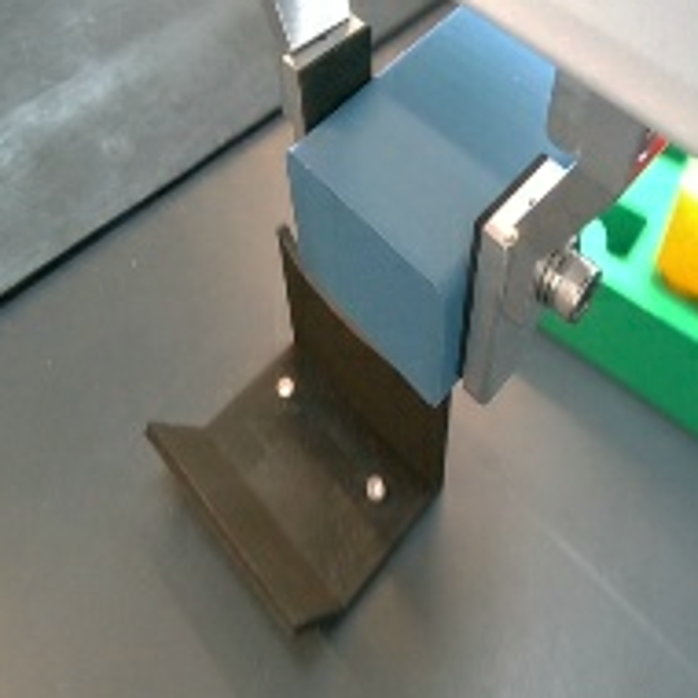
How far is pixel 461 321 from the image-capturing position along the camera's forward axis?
0.122 meters

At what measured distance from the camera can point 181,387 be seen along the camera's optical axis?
364 mm

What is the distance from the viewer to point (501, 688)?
26.0cm

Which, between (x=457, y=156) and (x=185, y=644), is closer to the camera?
(x=457, y=156)

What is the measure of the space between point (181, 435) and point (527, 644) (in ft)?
0.646

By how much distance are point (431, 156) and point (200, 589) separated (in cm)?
22.9

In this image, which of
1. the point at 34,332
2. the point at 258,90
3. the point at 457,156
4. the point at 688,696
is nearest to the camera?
the point at 457,156

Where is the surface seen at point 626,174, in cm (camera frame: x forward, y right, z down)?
(8.9, 4.4, -2.1)

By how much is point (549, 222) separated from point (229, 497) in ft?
0.742

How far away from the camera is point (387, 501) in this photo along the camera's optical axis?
0.306 metres

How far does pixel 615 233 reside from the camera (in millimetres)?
366

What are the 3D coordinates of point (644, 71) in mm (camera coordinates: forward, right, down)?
(66, 35, -24)

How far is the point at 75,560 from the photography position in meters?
0.310

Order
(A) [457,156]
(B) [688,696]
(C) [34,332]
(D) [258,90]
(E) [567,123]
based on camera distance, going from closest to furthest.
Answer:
(E) [567,123] → (A) [457,156] → (B) [688,696] → (C) [34,332] → (D) [258,90]

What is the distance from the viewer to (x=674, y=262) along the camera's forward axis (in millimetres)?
298

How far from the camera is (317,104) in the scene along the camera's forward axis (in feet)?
0.452

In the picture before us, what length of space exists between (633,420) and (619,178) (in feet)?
0.902

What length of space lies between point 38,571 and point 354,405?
7.18 inches

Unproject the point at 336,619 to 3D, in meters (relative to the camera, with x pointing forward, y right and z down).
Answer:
(0.282, -0.006, 0.101)

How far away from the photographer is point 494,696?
25.8 centimetres

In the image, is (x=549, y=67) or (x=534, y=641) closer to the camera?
(x=549, y=67)

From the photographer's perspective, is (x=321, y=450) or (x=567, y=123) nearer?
(x=567, y=123)

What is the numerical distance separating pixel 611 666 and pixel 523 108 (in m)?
0.218
